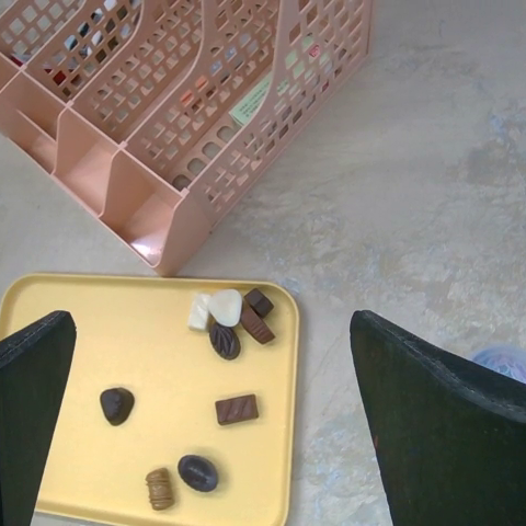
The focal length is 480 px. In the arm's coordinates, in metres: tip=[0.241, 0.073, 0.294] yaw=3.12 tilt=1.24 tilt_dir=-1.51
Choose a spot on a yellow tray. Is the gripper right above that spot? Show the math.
Yellow tray: at (140, 353)
Going straight down, the gripper lands at: (290, 394)
Offset right in the image ~ -0.140 m
Offset up in the image ~ 0.041 m
Image right, in the arm's axes = (cos(yaw), sin(yaw)) = (cos(3.12), sin(3.12)) = (-1.000, 0.022)
Image up, in the arm's axes = (-sin(yaw), cos(yaw)) = (-0.022, -1.000)
Move = offset right * image right + offset up * image up = -0.140 * (-1.000, 0.022) + 0.041 * (-0.022, -1.000) = (0.139, -0.044) m
Target = tip + move = (0.241, 0.073) + (0.139, -0.044) = (0.380, 0.029) m
Length of the move = sqrt(0.139**2 + (-0.044)**2) = 0.146 m
Lined up (within 0.02 m)? 0.146 >= 0.02, so no
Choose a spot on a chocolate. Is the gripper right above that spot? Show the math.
Chocolate: at (237, 410)
Going straight down, the gripper lands at: (290, 394)
Offset right in the image ~ -0.045 m
Offset up in the image ~ -0.013 m
Image right, in the arm's axes = (cos(yaw), sin(yaw)) = (cos(3.12), sin(3.12)) = (-1.000, 0.022)
Image up, in the arm's axes = (-sin(yaw), cos(yaw)) = (-0.022, -1.000)
Move = offset right * image right + offset up * image up = -0.045 * (-1.000, 0.022) + (-0.013) * (-0.022, -1.000) = (0.045, 0.012) m
Target = tip + move = (0.241, 0.073) + (0.045, 0.012) = (0.286, 0.085) m
Length of the move = sqrt(0.045**2 + 0.012**2) = 0.047 m
Lined up (within 0.02 m)? 0.047 >= 0.02, so no
